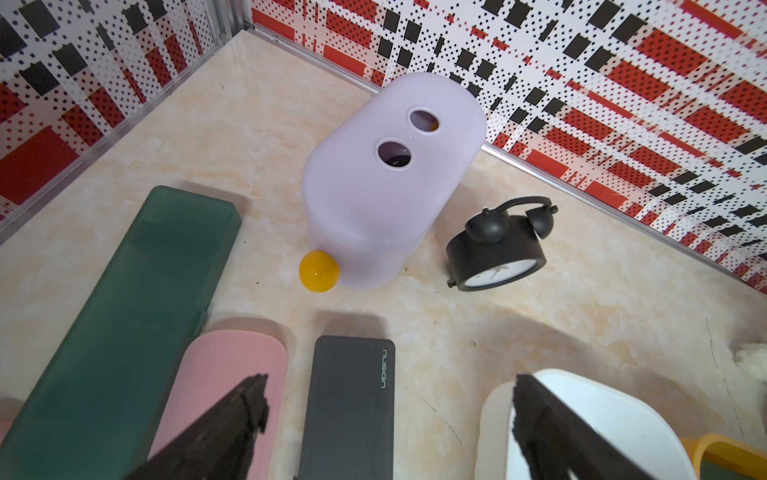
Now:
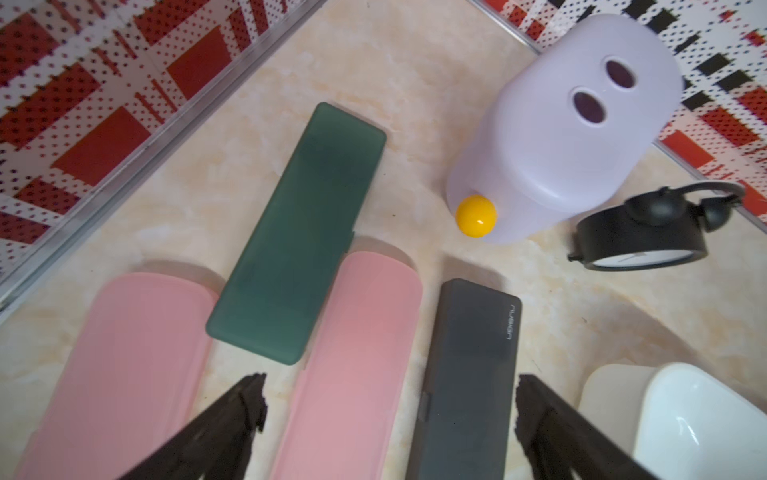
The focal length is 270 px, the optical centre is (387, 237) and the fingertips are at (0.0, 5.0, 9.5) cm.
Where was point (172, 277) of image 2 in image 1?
out of view
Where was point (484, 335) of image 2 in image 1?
[357, 389]
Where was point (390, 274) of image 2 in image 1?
[246, 349]
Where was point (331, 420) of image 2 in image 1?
out of view
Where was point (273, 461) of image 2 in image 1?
out of view
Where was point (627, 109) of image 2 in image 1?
[432, 150]
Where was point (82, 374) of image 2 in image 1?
out of view
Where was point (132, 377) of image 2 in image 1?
out of view
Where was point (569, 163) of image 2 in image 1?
[377, 207]
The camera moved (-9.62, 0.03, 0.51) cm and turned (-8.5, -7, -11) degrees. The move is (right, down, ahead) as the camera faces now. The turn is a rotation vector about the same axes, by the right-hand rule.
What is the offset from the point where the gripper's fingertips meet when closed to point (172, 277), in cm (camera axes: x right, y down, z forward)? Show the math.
Same point in image 1: out of view, so can't triangulate
Depth: about 19.4 cm
Right of the camera: about -15.5 cm
Down from the camera: about 2.7 cm
Offset = (right, down, depth) - fingertips = (-15.5, 2.7, 19.4) - (0.0, 5.0, 9.5) = (-15.5, -2.3, 9.9) cm
Between the fingers? no
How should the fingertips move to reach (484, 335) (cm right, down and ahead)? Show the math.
Same point in image 1: (357, 389)
Lens distortion: small
Without the rotation = (357, 389) rotated by (8.5, 7, 11) degrees = (368, 334)
Parallax in x = 368 - 484 = -116 px
Pixels from centre = 368 - 387 = -19 px
Depth = (focal length * move right - pixels from centre * move ahead) / parallax = (270 * (-9.62) - (-19) * 0.51) / (-116) = (-2597.4 - (-9.69)) / (-116) = -2587.71 / (-116) = 22.3 cm
Right of the camera: about 8.0 cm
Down from the camera: about 7.6 cm
Offset = (right, down, depth) - fingertips = (8.0, 7.6, 22.3) - (0.0, 5.0, 9.5) = (8.0, 2.6, 12.8) cm
Between the fingers? no
